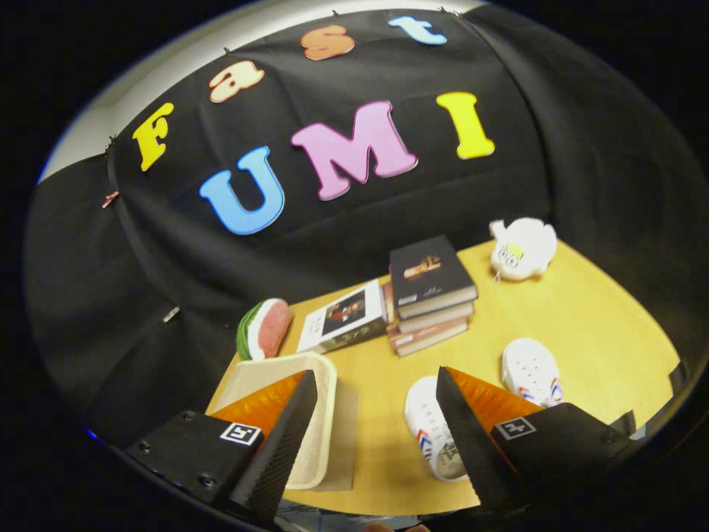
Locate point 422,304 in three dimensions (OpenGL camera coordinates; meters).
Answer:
(0.133, -0.086, -0.457)

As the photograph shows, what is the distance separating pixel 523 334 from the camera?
1.238 feet

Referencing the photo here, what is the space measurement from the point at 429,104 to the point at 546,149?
51.6 centimetres

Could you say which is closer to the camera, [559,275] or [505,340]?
[505,340]

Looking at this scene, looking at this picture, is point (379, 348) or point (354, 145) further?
point (354, 145)

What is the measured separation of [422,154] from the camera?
71.8 cm

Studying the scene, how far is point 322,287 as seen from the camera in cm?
97.9

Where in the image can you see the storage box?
[323,414]

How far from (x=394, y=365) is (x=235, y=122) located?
1.02 metres

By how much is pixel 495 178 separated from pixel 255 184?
0.89 m

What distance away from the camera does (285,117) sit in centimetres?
66.2

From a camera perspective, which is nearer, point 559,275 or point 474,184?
point 559,275

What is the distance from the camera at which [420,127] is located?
26.44 inches

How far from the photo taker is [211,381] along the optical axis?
909mm

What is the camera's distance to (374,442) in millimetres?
316

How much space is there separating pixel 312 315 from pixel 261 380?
35.9 centimetres

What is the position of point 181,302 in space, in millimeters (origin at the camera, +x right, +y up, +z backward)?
(-858, -190, -956)

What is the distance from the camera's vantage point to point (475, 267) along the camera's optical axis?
2.141 feet

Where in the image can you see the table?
(585, 311)
